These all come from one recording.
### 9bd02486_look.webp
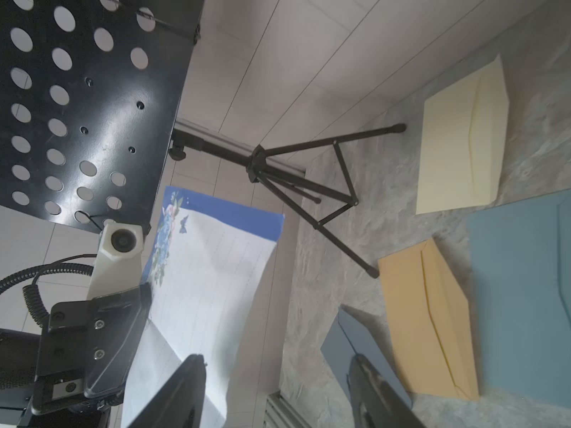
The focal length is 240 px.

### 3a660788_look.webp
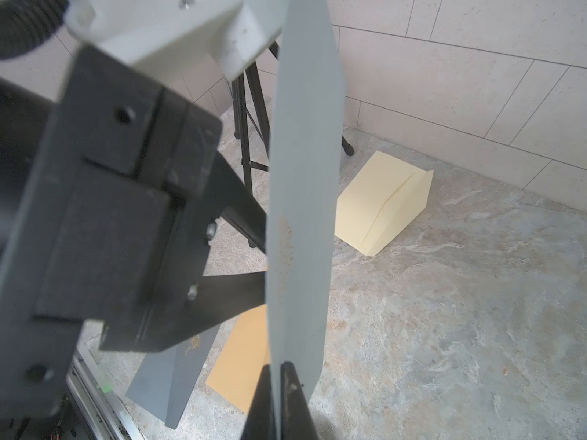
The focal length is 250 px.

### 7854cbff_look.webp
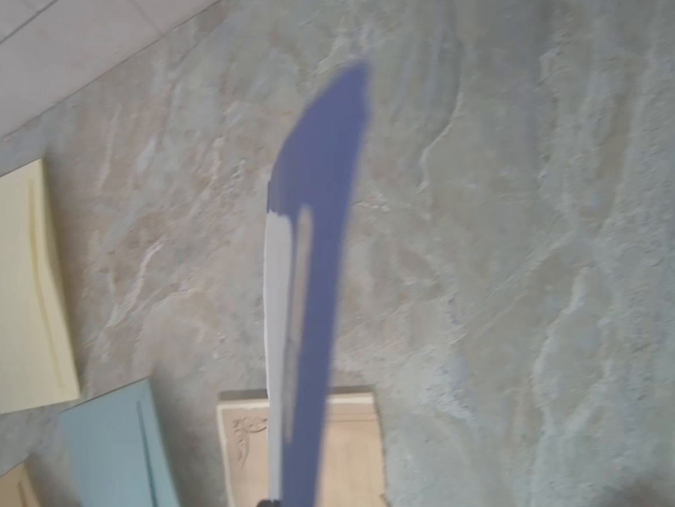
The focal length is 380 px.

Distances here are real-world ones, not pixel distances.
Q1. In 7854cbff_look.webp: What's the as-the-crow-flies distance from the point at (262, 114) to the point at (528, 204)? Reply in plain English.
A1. The distance is about 19.8 cm.

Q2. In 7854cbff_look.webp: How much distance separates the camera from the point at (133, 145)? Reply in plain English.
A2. It's about 33.2 cm away.

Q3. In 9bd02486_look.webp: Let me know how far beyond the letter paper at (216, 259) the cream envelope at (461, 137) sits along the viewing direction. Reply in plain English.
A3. The cream envelope at (461, 137) is 30.4 cm farther back.

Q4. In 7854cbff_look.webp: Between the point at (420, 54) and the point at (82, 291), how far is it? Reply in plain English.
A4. approx 33.7 cm

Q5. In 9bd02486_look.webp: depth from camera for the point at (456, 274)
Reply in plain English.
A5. 37.9 cm.

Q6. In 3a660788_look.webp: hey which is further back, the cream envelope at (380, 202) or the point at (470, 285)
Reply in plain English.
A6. That's the cream envelope at (380, 202).

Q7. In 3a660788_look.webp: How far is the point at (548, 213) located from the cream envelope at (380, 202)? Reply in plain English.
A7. Approximately 27.4 cm.

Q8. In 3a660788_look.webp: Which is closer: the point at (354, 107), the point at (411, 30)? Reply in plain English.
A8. Closer: the point at (411, 30)

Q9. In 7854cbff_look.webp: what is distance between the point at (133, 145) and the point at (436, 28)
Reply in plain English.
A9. Roughly 25.6 cm in a straight line.

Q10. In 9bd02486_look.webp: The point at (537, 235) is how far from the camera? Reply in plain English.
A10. Looks like 31.2 cm.

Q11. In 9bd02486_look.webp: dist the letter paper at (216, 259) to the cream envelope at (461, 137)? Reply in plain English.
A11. Around 47.0 cm, point to point.

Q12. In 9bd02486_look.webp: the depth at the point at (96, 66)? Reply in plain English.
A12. Roughly 32.7 cm.

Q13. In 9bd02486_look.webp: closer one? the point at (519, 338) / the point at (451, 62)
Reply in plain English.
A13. The point at (519, 338), I think.

